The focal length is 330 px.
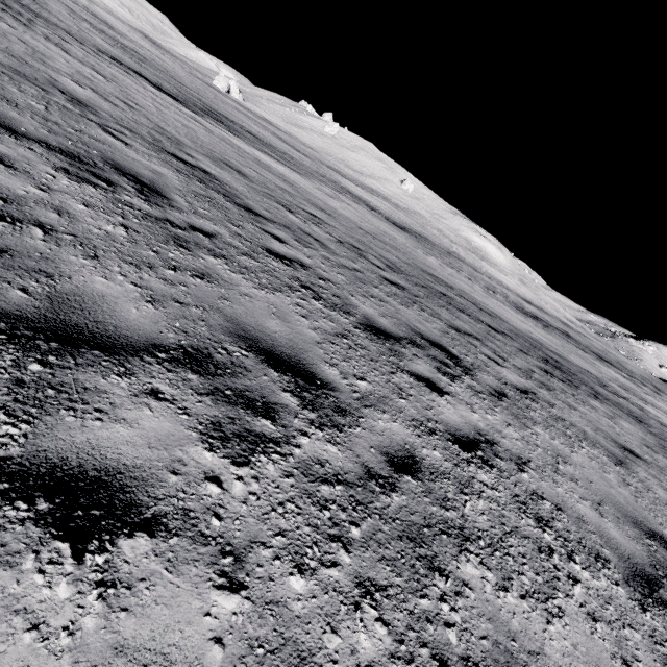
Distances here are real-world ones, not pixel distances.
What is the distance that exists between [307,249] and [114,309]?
5.04 metres

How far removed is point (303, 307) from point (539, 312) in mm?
45556

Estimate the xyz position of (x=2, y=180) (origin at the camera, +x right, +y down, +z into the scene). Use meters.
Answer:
(-3.16, -1.46, 3.19)

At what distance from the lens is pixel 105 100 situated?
8531 mm

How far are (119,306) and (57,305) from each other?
15.5 inches

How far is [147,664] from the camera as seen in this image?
3.92 ft

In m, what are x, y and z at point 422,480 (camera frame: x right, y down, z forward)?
(0.78, 1.29, 2.91)

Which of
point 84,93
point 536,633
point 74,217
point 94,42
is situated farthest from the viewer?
point 94,42

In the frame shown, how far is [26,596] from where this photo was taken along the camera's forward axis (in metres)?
1.17

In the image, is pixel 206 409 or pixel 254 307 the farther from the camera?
pixel 254 307

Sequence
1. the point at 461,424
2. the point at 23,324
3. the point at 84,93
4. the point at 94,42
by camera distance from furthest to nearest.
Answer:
the point at 94,42, the point at 84,93, the point at 461,424, the point at 23,324

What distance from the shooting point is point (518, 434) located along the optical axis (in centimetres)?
502

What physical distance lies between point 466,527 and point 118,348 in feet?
9.81

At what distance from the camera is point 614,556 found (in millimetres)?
3609

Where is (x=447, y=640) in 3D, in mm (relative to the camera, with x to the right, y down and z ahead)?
(642, 1727, 1877)

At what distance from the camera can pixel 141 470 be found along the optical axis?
5.66ft

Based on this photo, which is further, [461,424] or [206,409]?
[461,424]

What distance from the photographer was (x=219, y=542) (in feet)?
5.41

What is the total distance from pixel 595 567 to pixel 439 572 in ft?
7.27

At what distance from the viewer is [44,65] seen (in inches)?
318

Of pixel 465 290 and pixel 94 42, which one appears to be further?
pixel 94 42

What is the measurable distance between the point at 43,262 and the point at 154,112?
1150 cm

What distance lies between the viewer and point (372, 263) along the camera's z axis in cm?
990
